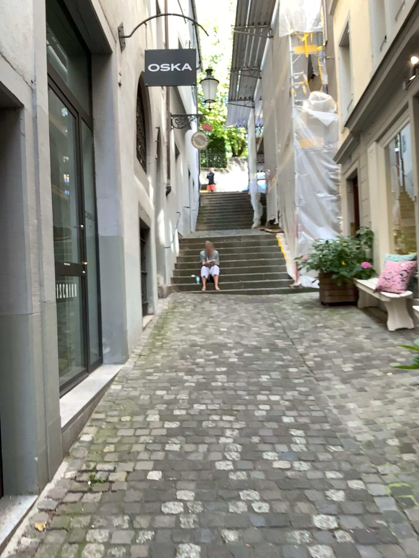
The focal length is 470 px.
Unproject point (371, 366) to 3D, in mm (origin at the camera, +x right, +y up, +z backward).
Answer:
(1444, -800, -4227)

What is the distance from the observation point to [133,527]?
2041 mm

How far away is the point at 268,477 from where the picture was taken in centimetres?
246

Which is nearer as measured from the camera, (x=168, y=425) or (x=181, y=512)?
(x=181, y=512)

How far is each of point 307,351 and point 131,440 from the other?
2508 mm

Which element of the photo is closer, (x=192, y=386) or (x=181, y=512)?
(x=181, y=512)

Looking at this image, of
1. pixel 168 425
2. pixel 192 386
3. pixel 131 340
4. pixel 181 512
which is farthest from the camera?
pixel 131 340

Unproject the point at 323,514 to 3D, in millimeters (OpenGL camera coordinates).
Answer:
(514, -1083, -2145)

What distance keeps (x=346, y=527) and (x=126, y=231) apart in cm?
356

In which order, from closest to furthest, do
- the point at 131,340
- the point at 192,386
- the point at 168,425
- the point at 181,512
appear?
1. the point at 181,512
2. the point at 168,425
3. the point at 192,386
4. the point at 131,340

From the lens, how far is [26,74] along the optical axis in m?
2.34

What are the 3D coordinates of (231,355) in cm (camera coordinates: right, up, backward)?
(22, -81, -486)

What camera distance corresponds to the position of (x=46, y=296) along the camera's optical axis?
2.48 m

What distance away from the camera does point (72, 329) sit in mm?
4160

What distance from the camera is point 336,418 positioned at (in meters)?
3.19

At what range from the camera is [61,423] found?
271 cm

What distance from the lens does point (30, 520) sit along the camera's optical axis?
2.10 meters

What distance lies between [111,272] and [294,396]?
7.26ft

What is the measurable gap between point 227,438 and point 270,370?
1.46 meters

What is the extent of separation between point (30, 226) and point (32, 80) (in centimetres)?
76

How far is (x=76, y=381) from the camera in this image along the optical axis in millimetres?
3740

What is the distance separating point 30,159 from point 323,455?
2.28 metres
